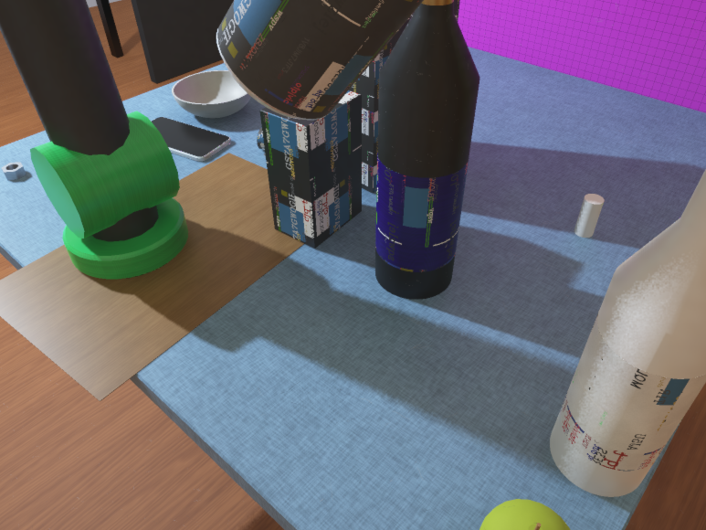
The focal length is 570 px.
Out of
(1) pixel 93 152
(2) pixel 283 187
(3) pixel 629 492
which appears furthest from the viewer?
(2) pixel 283 187

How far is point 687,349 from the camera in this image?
332mm

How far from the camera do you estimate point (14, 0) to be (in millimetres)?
492

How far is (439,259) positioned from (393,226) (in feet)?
0.207

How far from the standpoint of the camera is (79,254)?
0.628 metres

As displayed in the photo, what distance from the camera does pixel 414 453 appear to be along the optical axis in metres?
0.478

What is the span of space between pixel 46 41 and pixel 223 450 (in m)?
0.398

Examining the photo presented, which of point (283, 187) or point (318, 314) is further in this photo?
point (283, 187)

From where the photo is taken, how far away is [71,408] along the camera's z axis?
1243 millimetres

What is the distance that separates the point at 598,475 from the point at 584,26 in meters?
0.843

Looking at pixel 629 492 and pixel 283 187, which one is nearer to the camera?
pixel 629 492

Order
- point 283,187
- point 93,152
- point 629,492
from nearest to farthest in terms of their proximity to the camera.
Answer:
1. point 629,492
2. point 93,152
3. point 283,187

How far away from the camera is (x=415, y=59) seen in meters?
0.461

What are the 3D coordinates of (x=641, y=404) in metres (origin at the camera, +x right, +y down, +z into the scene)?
(0.189, 0.091, 0.371)

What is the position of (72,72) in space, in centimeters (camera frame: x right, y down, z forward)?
(-26.4, -18.1, 53.3)

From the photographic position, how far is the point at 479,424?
49.9 cm

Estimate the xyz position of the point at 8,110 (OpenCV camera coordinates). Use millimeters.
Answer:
(-1426, -642, 2348)

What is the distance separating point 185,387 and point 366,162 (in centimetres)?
37.3

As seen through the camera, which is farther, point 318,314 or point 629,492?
point 318,314

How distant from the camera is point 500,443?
0.485 metres

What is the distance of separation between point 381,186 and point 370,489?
274 millimetres

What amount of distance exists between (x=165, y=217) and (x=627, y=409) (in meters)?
0.526

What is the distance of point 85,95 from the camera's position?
1.795ft
